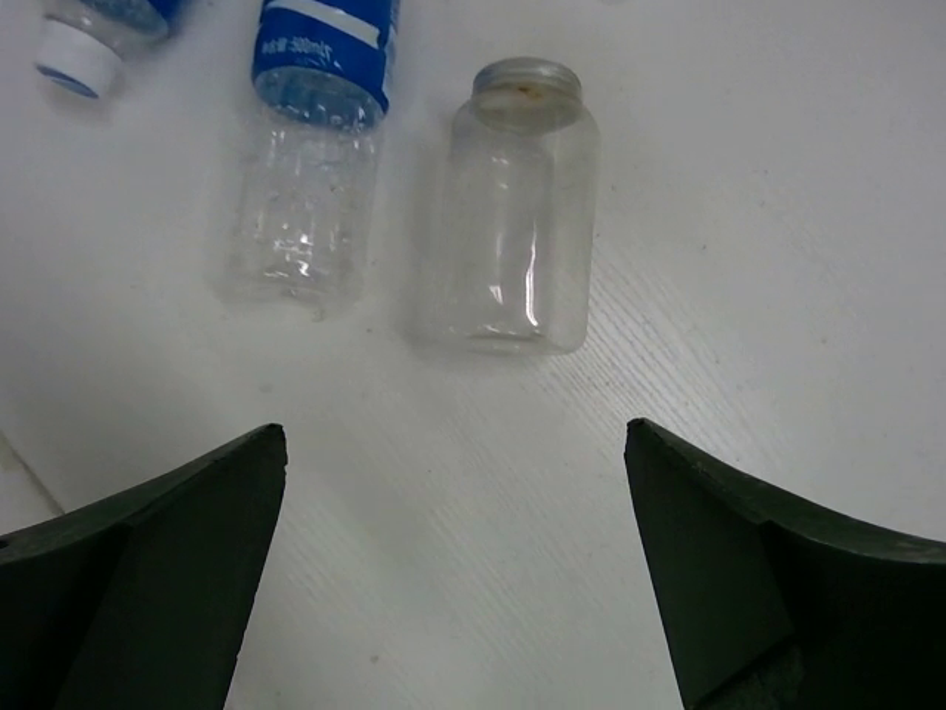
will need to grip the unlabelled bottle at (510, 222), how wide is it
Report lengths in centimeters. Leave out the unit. 9.7
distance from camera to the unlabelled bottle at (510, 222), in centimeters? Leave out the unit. 31.4
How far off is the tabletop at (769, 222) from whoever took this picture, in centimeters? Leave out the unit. 32.8
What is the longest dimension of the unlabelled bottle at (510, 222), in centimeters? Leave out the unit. 13.8
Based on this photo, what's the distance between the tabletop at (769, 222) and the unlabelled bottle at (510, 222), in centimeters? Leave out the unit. 14.8
